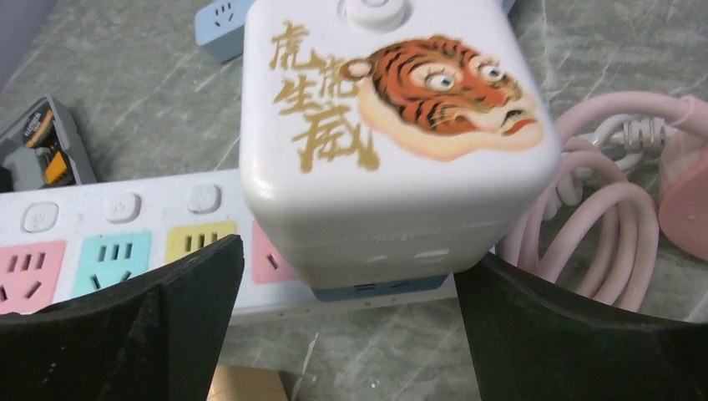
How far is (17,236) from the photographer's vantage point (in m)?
0.177

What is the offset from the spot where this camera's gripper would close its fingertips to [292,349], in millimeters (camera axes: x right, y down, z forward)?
(-36, 75, 74)

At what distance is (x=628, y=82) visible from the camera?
0.690ft

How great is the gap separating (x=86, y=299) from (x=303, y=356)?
0.516 feet

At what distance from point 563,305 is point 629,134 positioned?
148mm

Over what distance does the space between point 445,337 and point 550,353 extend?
0.136m

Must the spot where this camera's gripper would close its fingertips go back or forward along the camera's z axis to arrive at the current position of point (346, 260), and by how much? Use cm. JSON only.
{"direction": "back", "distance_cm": 6.2}

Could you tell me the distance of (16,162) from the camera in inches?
14.19

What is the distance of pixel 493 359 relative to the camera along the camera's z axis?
0.332ft

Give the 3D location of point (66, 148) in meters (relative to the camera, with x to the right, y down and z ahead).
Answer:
(-0.244, -0.042, 0.297)

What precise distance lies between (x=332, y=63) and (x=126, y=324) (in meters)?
0.069

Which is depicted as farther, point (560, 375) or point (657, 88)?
point (657, 88)

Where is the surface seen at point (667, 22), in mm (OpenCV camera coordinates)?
(183, -105, 214)

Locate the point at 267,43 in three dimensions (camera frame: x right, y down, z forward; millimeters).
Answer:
(-19, -32, 75)

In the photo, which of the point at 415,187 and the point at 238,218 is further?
the point at 238,218

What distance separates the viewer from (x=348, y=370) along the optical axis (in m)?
0.209

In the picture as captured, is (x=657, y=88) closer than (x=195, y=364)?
No

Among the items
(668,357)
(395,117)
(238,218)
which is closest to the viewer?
(668,357)

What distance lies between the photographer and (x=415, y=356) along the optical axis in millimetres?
200

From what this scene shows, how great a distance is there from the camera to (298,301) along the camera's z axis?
0.159m

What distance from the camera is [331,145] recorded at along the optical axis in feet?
0.213

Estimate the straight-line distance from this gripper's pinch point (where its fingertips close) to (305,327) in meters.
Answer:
0.102

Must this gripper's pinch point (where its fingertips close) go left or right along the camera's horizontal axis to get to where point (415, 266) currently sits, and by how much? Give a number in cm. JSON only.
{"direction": "right", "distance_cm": 2.1}

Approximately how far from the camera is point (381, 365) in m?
0.205

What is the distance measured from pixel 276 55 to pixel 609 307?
0.089 m

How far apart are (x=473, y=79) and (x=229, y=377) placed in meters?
0.177

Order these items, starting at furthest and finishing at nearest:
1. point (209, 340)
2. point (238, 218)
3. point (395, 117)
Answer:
point (238, 218) → point (209, 340) → point (395, 117)
